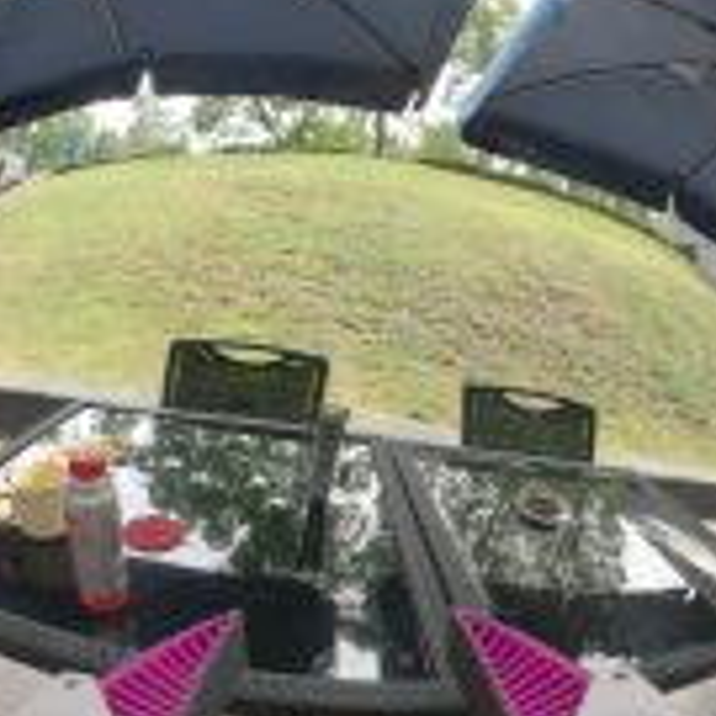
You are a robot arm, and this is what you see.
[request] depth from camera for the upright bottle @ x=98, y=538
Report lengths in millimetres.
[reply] 374 millimetres
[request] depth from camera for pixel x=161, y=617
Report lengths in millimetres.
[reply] 409 millimetres
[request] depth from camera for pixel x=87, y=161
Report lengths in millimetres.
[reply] 4988 millimetres
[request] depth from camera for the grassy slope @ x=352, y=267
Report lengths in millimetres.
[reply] 4371 millimetres
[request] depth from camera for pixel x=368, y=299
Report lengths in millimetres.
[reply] 4073 millimetres
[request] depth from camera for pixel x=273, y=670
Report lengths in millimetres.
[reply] 370 millimetres
